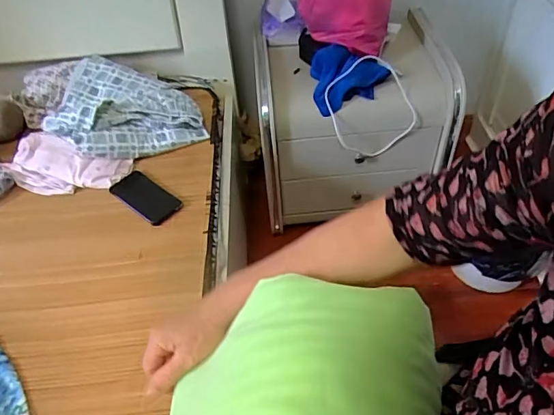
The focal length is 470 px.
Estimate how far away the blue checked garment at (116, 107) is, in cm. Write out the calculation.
Opposite edges: (69, 78), (209, 137)
True size across the view ≈ 35.4 cm
Size in pixels = √((209 - 69)² + (137 - 78)²) = 152 px
Distance from the camera = focal length × true size / size in pixels = 470 × 35.4 / 152 = 109.5 cm
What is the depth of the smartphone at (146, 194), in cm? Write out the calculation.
Opposite edges: (122, 178), (171, 216)
True size across the view ≈ 12.6 cm
Size in pixels = √((171 - 122)² + (216 - 178)²) = 62 px
Distance from the camera = focal length × true size / size in pixels = 470 × 12.6 / 62 = 95.5 cm
